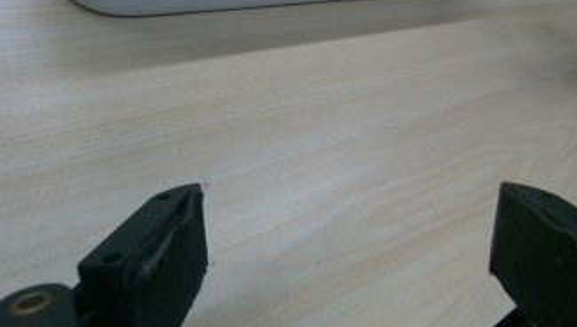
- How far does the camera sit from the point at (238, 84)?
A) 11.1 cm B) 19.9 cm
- B
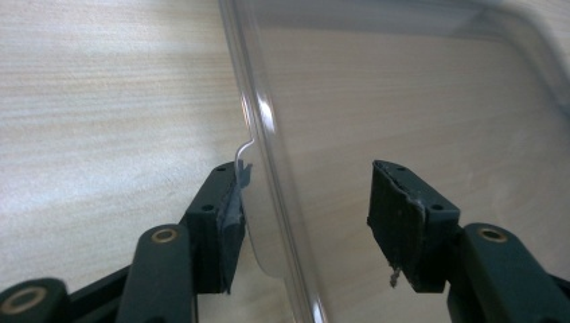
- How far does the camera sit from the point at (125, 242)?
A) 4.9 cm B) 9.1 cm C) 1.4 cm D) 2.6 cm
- B
